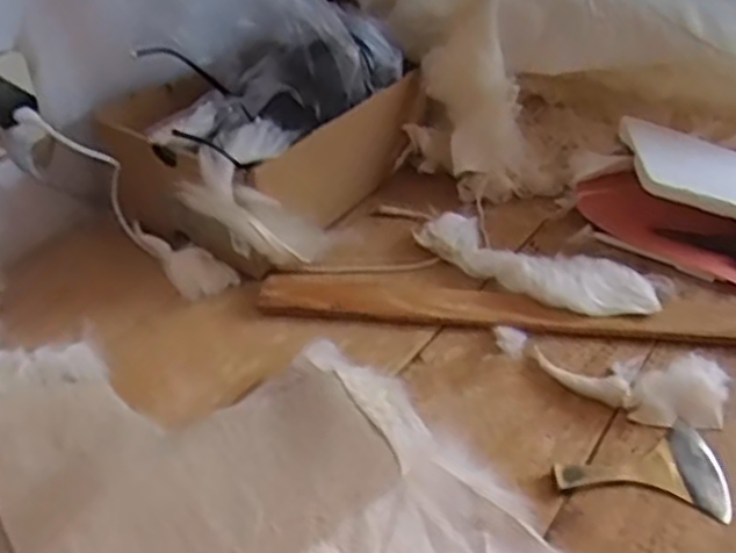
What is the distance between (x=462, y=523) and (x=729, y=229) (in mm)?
460

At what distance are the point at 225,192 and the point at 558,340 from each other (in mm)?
327

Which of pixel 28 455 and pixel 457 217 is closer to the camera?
pixel 28 455

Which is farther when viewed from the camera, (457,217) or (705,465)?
(457,217)

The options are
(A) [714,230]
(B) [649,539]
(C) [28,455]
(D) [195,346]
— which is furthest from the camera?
(A) [714,230]

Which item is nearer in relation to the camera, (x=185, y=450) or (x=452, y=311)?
(x=185, y=450)

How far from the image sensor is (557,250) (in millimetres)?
823

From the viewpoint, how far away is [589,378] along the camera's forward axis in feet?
2.200

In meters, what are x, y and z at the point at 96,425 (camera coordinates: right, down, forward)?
(-0.200, 0.111, 0.627)

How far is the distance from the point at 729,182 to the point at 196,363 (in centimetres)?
62.8

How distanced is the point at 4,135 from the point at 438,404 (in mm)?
448

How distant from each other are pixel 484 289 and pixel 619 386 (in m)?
0.169

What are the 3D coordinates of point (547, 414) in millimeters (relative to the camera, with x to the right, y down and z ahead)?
(151, 116, 654)

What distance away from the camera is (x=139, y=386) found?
680 millimetres

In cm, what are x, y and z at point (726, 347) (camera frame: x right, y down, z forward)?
(32.9, 6.6, 69.6)

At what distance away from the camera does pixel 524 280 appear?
0.751 meters

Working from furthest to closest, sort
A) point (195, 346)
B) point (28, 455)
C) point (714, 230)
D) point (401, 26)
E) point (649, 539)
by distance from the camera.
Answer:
point (401, 26) → point (714, 230) → point (195, 346) → point (28, 455) → point (649, 539)

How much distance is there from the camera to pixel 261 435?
0.596m

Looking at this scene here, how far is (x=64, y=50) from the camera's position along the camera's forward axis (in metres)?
0.800

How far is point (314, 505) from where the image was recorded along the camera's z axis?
542 mm

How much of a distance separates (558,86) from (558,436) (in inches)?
19.38

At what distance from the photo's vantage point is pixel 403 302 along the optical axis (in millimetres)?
749

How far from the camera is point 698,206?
2.604 ft
